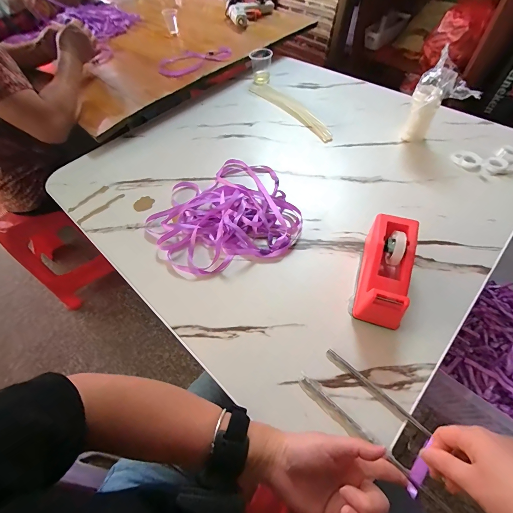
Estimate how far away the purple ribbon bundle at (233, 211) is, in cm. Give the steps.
Opposite edges: (160, 250), (284, 193)
Actual span ~ 25.0 cm
Span in the image = sqrt((284 - 160)**2 + (250 - 193)**2) = 136 px
Focal length ~ 270 px
Distance from the camera = focal length * actual span / span in the image = 270 * 25.0 / 136 = 49.6 cm
